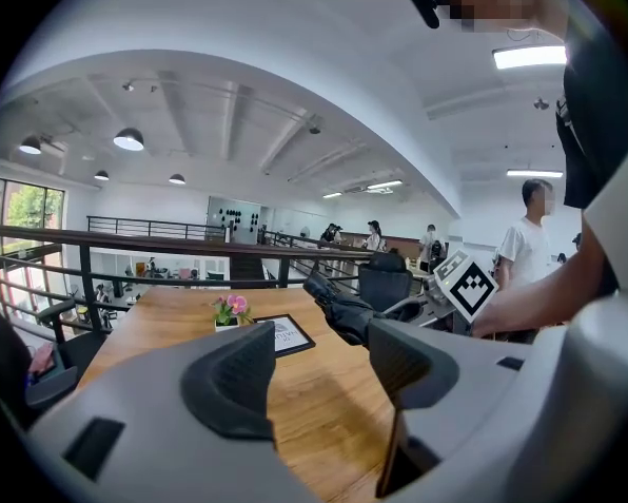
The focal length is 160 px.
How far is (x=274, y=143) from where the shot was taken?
13.102 ft

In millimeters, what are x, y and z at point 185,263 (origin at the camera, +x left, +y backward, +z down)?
(3983, -4246, 391)

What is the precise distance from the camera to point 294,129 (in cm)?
305.5

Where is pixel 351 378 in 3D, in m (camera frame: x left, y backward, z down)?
(-0.093, -0.348, 0.331)

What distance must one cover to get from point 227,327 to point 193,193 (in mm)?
6145

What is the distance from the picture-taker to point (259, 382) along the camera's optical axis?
2.95 inches

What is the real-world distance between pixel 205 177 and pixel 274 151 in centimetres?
258.4

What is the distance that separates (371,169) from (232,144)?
4372 mm

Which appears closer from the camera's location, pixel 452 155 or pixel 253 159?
pixel 452 155

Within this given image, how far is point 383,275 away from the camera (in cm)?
132.8

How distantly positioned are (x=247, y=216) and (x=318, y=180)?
2.88 meters

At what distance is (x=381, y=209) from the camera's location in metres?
5.08

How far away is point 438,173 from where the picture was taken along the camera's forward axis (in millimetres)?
2162

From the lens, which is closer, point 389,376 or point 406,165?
point 389,376

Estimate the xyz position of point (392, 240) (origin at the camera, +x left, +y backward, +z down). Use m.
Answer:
(-2.574, -4.860, -0.335)

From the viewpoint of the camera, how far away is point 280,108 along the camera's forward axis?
7.453 feet

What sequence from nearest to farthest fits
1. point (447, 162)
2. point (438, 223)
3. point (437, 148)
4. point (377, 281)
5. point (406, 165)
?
point (377, 281)
point (406, 165)
point (437, 148)
point (447, 162)
point (438, 223)

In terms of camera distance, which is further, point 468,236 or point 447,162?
point 468,236

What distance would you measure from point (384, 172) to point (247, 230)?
481.0 centimetres

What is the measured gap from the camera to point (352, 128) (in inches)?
47.91

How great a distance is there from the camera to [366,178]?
468.1cm

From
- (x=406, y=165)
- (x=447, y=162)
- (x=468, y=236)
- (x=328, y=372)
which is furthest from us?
(x=468, y=236)

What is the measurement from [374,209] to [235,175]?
5.11 m
